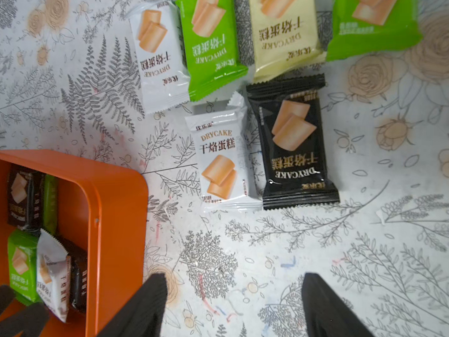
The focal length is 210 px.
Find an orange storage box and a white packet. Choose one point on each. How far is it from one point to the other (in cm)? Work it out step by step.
Orange storage box: pixel (102, 206), depth: about 17.0 cm
White packet: pixel (216, 129), depth: about 16.9 cm
Gap across the image: about 10.7 cm
Depth gap = 17.0 - 16.9 = 0.1 cm
Straight-line distance = sqrt(gap across the image^2 + depth gap^2) = sqrt(10.7^2 + 0.1^2) = 10.7 cm
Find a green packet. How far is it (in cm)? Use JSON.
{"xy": [206, 6], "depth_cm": 16.5}
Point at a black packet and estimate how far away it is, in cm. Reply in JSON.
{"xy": [299, 183], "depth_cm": 15.1}
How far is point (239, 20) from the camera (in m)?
0.171
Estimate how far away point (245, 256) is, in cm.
18.5
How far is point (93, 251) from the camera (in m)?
0.171
